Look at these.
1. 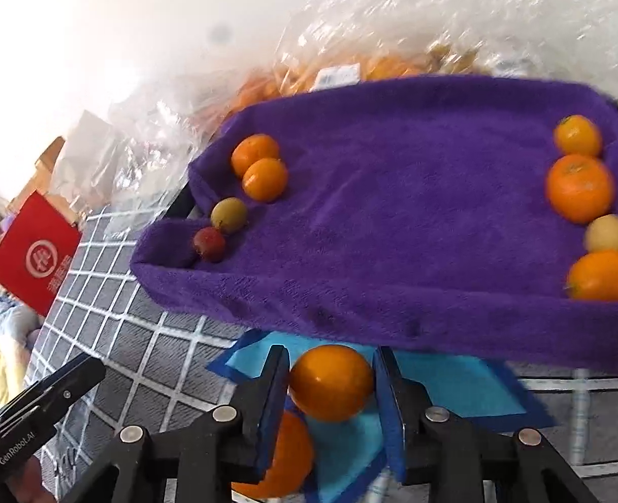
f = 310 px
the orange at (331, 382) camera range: 10.1 cm
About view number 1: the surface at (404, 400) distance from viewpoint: 7.9 cm
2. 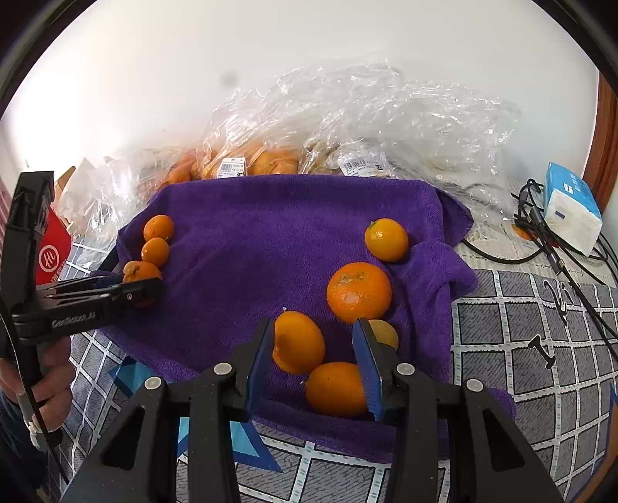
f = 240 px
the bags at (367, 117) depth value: 24.8 cm
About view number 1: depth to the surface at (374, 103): 24.5 cm
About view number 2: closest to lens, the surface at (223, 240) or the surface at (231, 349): the surface at (231, 349)
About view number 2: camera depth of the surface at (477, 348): 12.7 cm
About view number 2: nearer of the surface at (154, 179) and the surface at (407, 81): the surface at (407, 81)
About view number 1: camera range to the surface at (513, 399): 9.9 cm
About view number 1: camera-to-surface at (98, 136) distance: 44.9 cm
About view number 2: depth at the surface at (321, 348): 12.7 cm
